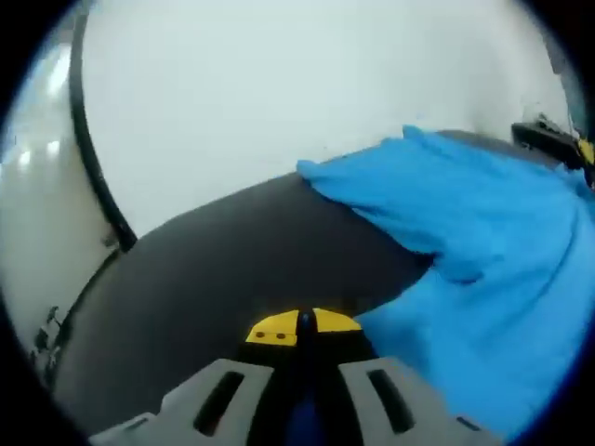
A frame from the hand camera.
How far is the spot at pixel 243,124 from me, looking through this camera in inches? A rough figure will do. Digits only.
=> 17
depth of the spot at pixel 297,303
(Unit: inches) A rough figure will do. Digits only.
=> 6
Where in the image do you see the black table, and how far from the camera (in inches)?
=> 214,269, 8 inches
